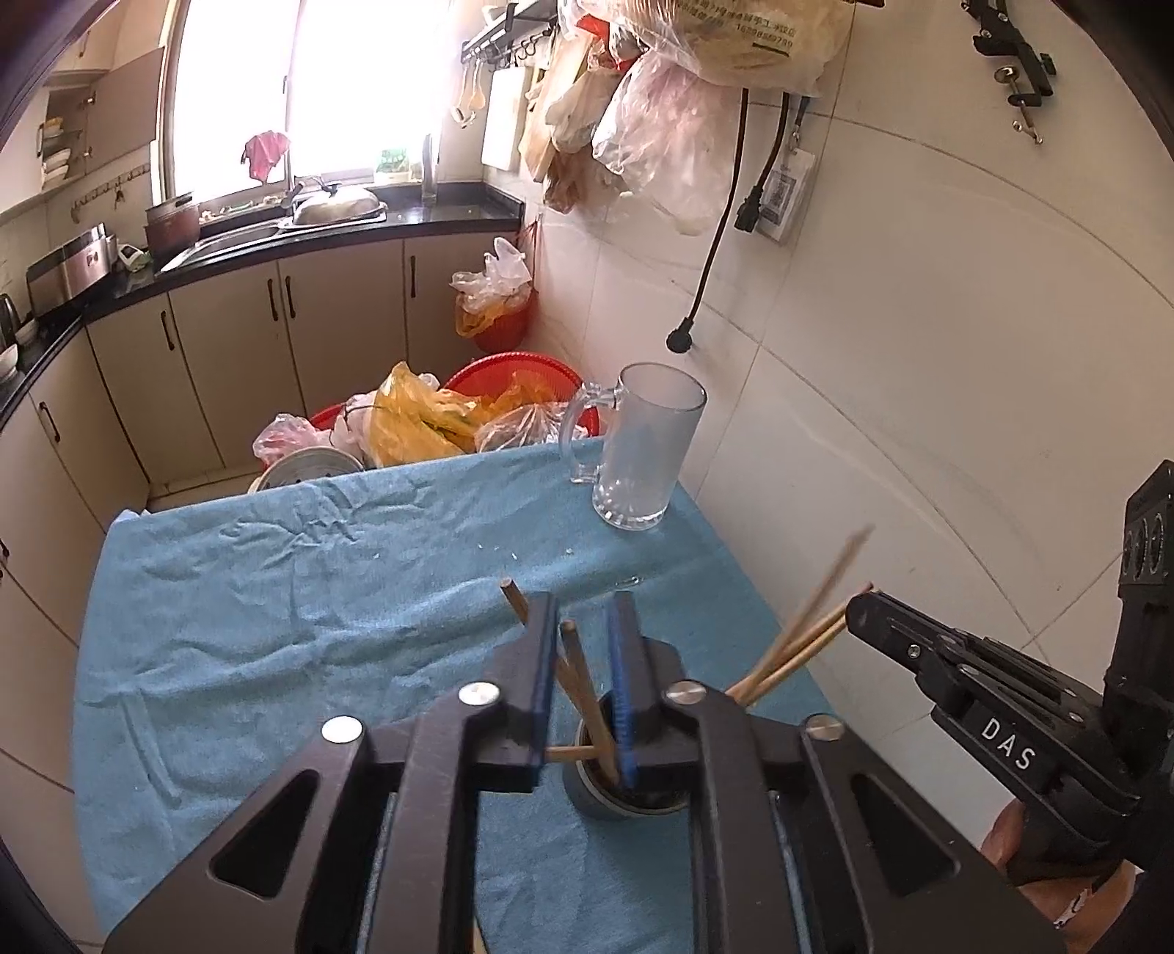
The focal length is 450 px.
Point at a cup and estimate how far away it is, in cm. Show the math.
Pixel: (629, 472)
Edges: (597, 512), (652, 362)
Span in pixels = √((652 − 597)² + (512 − 362)²) = 160 px
True span ≈ 16.1 cm
Depth = focal length × true span ÷ span in pixels = 450 × 16.1 ÷ 160 = 45.3 cm
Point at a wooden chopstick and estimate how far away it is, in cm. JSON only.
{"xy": [768, 667], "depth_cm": 20.4}
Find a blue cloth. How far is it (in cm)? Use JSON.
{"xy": [242, 621], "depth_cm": 29.8}
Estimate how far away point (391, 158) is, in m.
1.23
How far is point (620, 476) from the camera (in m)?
0.43
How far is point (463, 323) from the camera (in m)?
1.09
